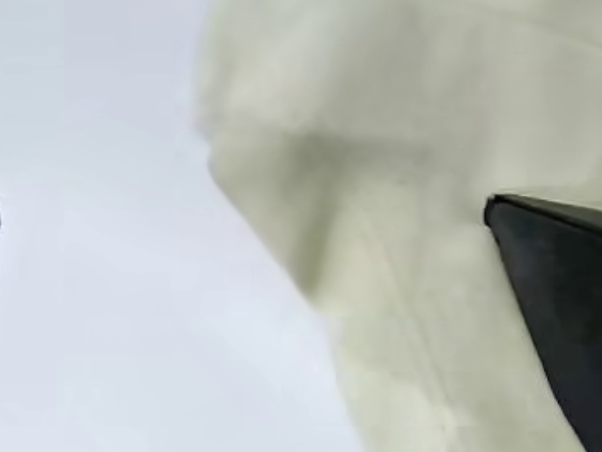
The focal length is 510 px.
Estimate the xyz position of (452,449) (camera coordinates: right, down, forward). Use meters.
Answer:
(0.032, 0.048, 0.114)

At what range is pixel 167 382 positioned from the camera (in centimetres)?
15.9

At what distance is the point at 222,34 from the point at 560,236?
9.2 cm

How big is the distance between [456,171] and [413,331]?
3.7 centimetres

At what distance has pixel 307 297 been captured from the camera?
12.9 centimetres

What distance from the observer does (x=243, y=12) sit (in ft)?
0.41

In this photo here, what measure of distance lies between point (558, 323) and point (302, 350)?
64mm

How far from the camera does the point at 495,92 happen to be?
0.11m

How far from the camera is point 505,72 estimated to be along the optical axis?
4.10 inches

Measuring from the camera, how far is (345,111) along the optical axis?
11.5 centimetres

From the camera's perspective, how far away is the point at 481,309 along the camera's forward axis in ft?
0.34

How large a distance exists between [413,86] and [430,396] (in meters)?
0.07

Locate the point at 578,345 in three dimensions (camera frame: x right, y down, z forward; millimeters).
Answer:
(39, 17, 75)

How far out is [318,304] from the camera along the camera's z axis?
12.8 centimetres

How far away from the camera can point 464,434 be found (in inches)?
4.44

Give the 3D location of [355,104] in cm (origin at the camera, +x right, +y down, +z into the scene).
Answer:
(1.2, -2.7, 11.4)
